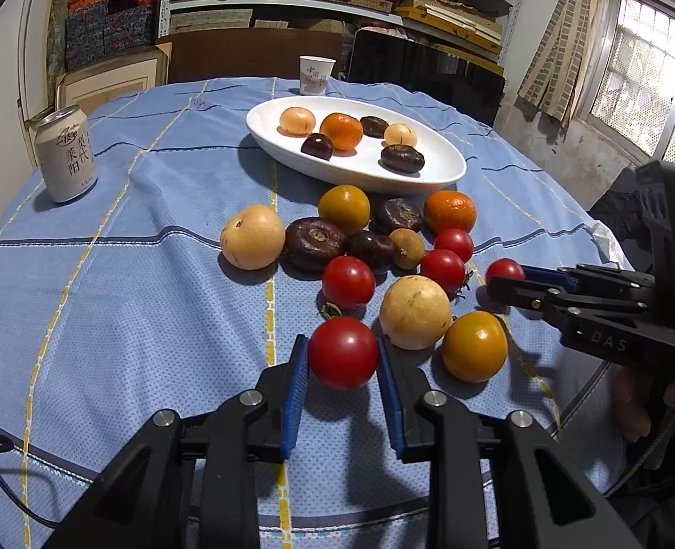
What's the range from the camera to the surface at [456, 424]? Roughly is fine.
6 centimeters
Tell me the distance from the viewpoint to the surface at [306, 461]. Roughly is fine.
11 centimeters
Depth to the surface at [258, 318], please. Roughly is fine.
16 centimeters
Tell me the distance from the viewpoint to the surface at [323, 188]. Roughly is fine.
26 centimeters
